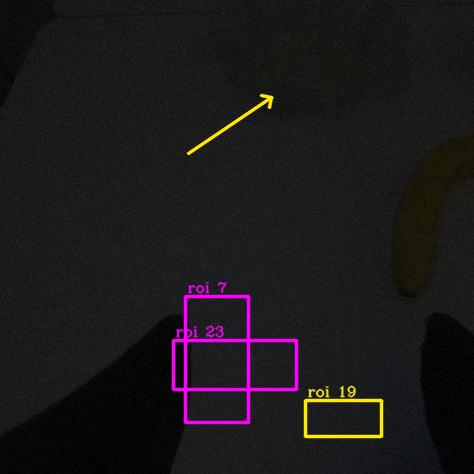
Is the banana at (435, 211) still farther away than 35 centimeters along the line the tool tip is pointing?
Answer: No
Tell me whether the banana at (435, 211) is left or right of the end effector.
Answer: Right
